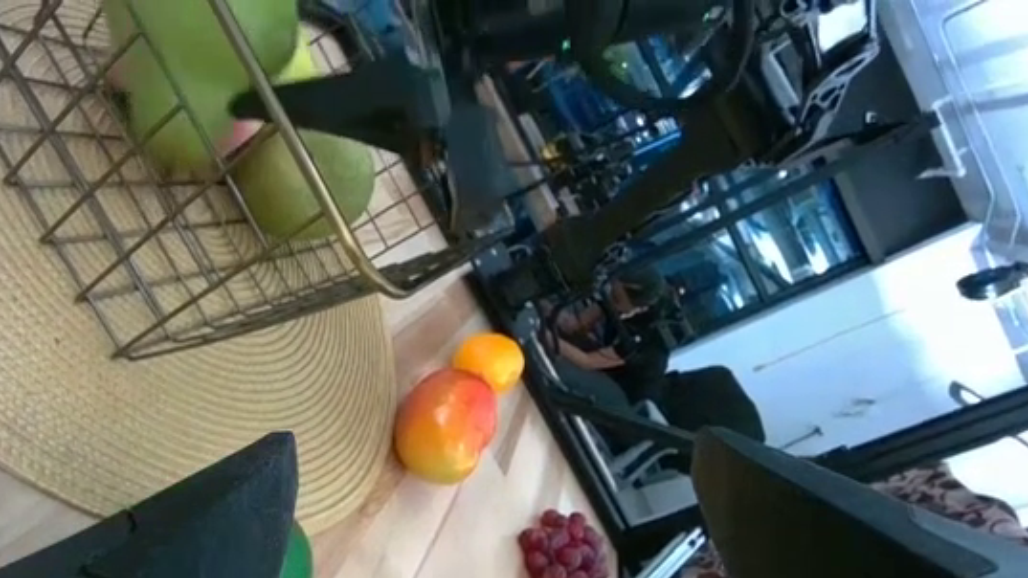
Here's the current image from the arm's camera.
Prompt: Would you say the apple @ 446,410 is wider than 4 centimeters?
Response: yes

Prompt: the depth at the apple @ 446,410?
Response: approx. 40.1 centimeters

